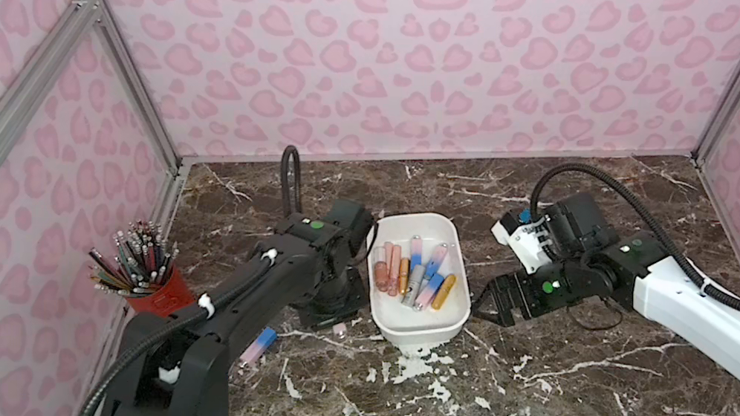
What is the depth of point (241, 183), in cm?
120.2
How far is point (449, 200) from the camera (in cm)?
116.4
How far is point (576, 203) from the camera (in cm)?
66.9
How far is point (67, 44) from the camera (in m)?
0.86
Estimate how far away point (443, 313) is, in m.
0.99
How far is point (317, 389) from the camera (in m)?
0.91
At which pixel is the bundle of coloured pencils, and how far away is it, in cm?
(143, 258), 88.6 cm
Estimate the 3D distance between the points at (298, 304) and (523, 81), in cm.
65.0
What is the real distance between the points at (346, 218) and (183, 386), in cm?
32.3
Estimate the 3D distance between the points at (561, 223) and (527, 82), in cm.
52.7
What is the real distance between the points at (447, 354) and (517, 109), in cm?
54.5
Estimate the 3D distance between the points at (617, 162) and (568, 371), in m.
0.52
